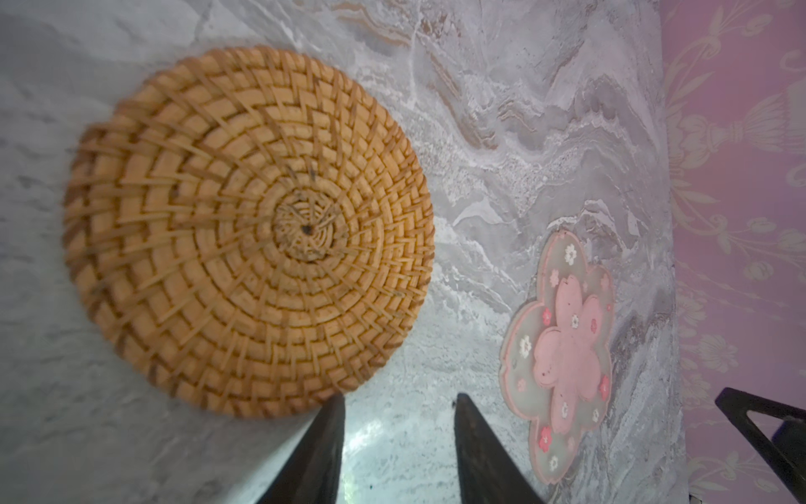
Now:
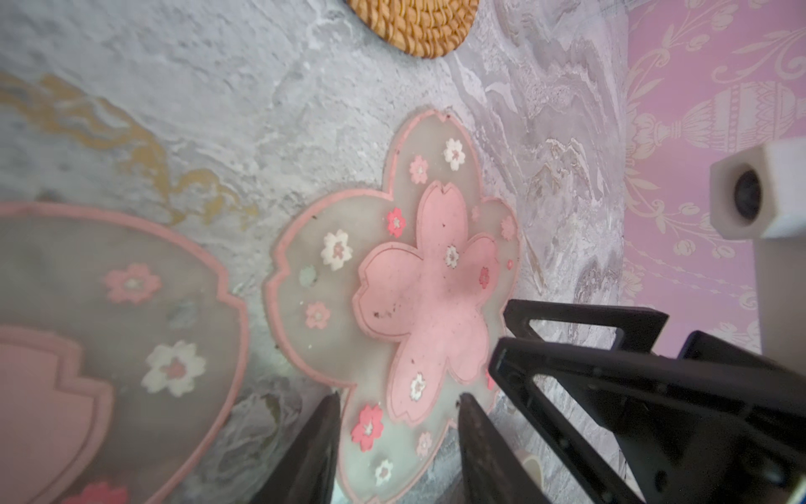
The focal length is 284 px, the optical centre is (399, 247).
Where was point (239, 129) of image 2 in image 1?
[130, 461]
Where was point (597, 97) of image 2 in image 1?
[619, 132]
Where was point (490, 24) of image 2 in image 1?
[453, 148]
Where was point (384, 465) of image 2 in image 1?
out of view
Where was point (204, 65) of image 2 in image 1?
[79, 423]
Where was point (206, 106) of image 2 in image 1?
[87, 462]
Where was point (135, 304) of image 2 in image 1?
out of view
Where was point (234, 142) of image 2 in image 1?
[125, 477]
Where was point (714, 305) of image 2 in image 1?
out of view
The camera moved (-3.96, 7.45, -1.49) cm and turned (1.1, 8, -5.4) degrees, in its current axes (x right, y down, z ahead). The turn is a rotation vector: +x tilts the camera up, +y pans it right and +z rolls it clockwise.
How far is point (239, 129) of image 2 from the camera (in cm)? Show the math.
In image 1: (130, 461)
Lens distortion: small, but non-square pixels can throw off triangulation
Depth ~ 7.5 cm
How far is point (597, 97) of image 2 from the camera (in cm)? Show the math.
In image 1: (619, 132)
Lens distortion: small, but non-square pixels can throw off triangulation
Depth ~ 30.1 cm
